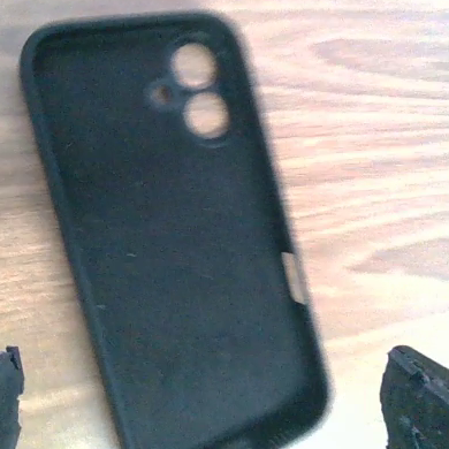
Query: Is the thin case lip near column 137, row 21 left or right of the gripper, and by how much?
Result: 2.0cm left
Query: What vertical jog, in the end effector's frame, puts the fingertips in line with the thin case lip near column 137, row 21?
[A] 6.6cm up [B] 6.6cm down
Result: A
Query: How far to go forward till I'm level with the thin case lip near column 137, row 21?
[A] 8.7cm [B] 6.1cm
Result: A
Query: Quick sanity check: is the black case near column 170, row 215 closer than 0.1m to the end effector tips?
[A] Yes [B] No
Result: A
